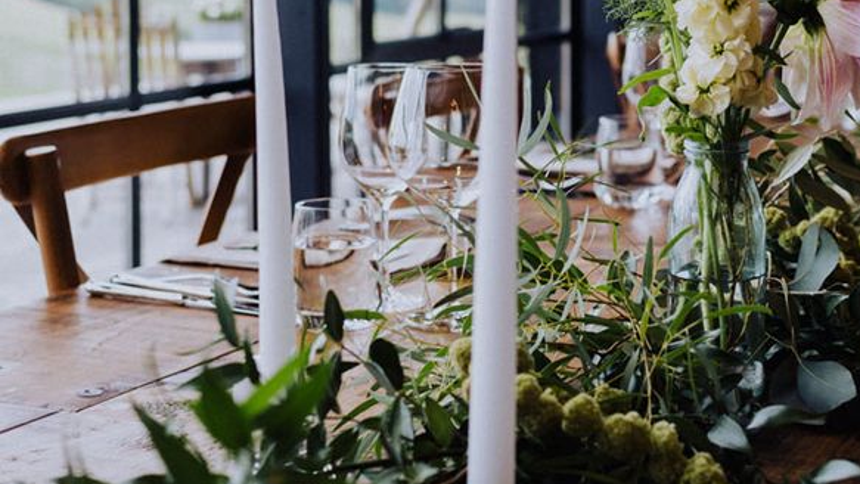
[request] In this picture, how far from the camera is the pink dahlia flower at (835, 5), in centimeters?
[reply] 164.1 cm.
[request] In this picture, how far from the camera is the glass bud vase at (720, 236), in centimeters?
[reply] 166.6 cm.
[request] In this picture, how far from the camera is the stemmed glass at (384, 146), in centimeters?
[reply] 186.5 cm.
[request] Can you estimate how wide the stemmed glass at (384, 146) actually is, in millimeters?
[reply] Probably around 65 mm.
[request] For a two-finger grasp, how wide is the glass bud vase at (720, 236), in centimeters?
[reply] 6.8 cm or so.
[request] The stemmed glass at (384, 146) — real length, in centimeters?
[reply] Probably 19.3 cm.
